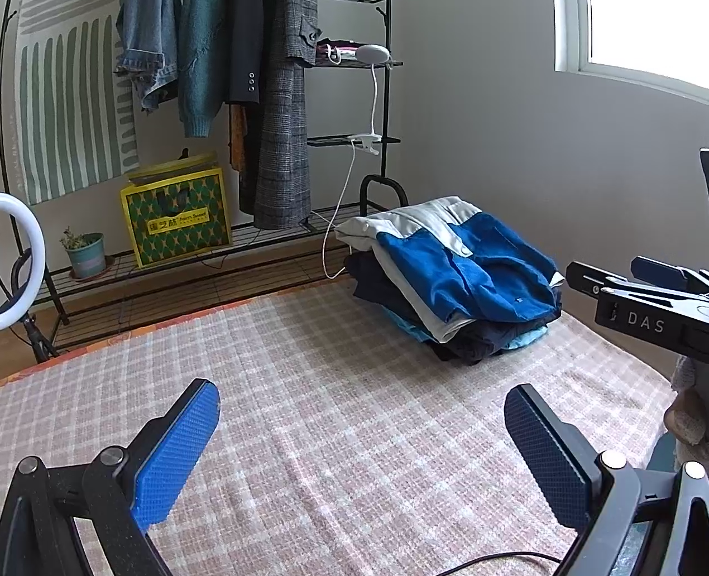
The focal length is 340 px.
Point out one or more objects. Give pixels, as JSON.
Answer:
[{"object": "window", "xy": [681, 19]}]

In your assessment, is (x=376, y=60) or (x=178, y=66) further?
(x=376, y=60)

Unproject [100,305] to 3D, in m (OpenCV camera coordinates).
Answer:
(-1.011, 0.068, 1.093)

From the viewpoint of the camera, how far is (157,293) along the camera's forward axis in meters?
1.181

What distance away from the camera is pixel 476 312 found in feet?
1.380

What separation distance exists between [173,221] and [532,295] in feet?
3.096

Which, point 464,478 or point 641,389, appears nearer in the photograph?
point 464,478

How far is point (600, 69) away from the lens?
749 mm

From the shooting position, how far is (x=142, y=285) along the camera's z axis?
48.15 inches

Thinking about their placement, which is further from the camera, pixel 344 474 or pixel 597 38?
pixel 597 38

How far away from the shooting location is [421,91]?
142.2 cm

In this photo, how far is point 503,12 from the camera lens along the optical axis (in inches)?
35.04

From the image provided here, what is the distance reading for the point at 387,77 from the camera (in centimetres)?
109.7

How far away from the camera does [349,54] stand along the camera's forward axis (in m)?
0.898

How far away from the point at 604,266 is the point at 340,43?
1.109 metres

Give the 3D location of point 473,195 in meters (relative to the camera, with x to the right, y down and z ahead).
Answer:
(0.498, -0.391, 1.353)

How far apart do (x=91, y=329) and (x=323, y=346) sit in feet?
3.327

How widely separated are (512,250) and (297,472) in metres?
0.468
